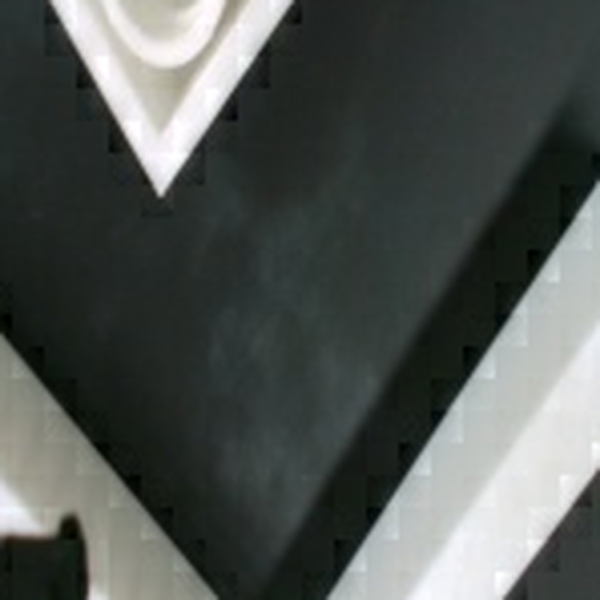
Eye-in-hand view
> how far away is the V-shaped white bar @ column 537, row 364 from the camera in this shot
Approx. 7.1 inches
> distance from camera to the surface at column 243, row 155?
Approx. 7.4 inches
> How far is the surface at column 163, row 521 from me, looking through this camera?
Approx. 8.7 inches
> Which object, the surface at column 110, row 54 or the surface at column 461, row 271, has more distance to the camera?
The surface at column 461, row 271
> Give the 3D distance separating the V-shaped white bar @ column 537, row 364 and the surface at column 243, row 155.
Approx. 3.6 inches
